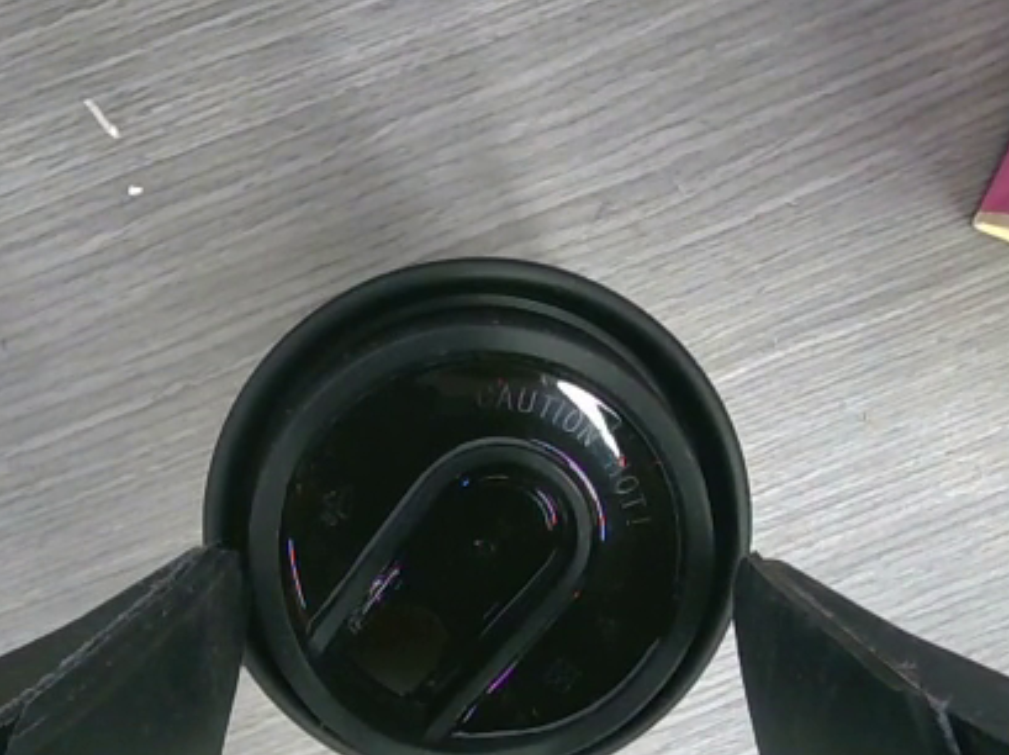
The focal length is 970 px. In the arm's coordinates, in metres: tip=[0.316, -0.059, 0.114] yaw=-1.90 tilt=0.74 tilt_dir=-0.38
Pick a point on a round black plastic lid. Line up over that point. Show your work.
Round black plastic lid: pixel (472, 507)
Spot straight below the gripper: (488, 575)
Gap right in the image ≈ -0.003 m
Gap up in the image ≈ 0.012 m
Image right, in the arm's axes = (cos(yaw), sin(yaw)) = (cos(-1.90), sin(-1.90)) = (-0.323, -0.946)
Image up, in the arm's axes = (-sin(yaw), cos(yaw)) = (0.946, -0.323)
Move = gap right × image right + gap up × image up = -0.003 × (-0.323, -0.946) + 0.012 × (0.946, -0.323) = (0.012, -0.001) m
New position = tip + move = (0.316, -0.059) + (0.012, -0.001) = (0.328, -0.060) m
Distance to move = √(0.012² + (-0.001)²) = 0.012 m
Lined up before moving (within 0.02 m)? 0.012 < 0.02, so yes
